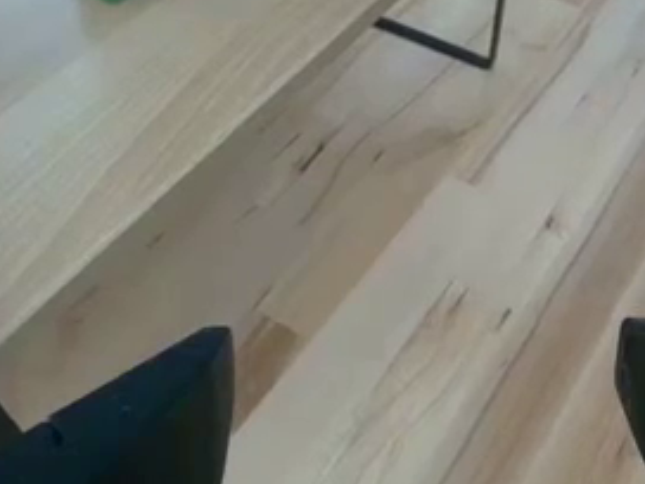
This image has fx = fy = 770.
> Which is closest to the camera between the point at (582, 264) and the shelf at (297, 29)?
The shelf at (297, 29)
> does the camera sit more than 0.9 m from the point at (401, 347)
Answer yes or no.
No
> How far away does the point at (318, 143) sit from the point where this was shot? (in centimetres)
52.1 cm
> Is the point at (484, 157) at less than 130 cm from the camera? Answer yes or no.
Yes
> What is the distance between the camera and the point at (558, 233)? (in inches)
18.5 in
